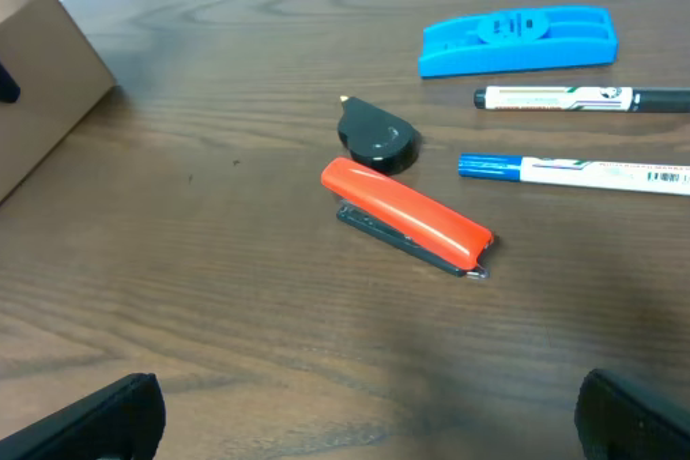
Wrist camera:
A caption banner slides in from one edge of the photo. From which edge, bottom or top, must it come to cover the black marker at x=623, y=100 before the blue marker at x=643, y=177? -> top
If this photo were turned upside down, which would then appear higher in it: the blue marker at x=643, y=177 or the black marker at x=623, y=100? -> the blue marker
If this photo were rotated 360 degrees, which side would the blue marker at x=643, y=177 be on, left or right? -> right
